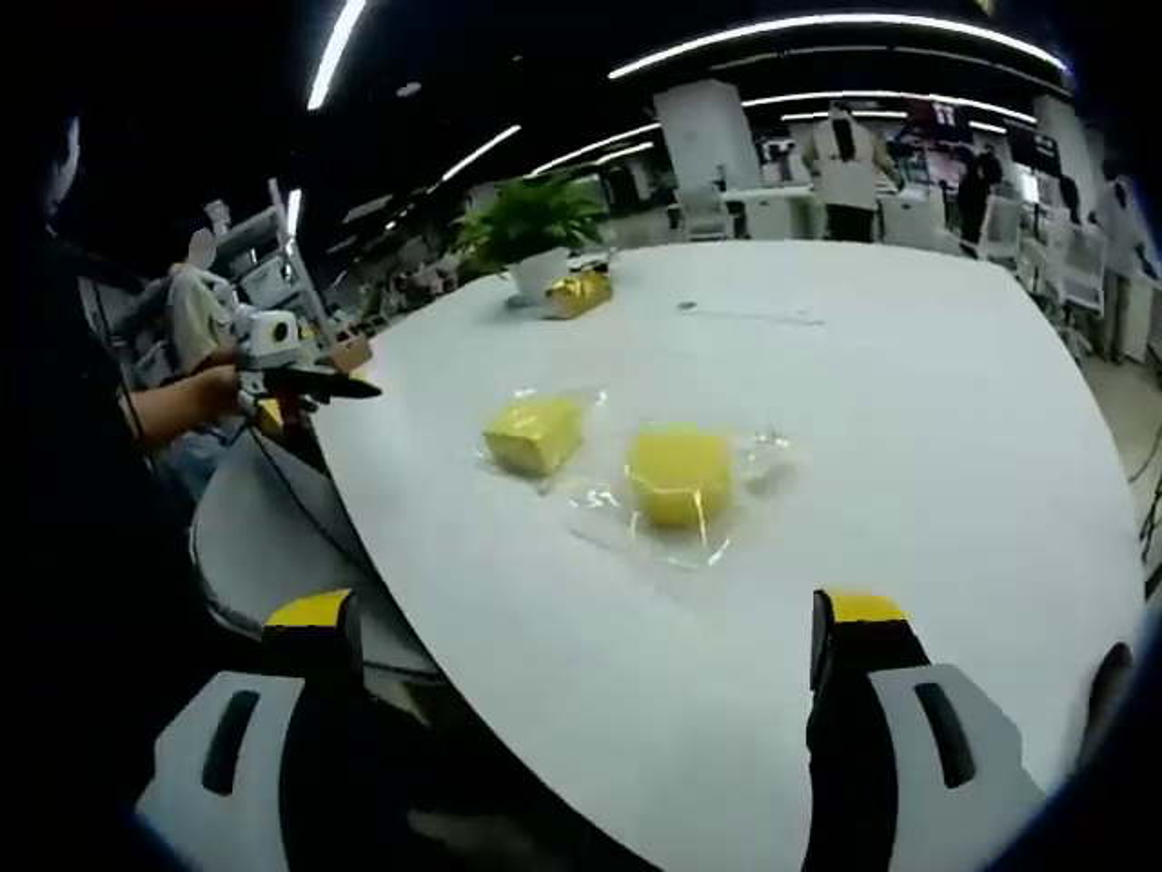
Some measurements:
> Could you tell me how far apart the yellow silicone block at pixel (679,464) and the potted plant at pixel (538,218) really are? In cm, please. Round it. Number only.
76
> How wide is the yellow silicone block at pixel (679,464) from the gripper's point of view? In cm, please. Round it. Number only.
7
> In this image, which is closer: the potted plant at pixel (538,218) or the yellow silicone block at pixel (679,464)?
yellow silicone block
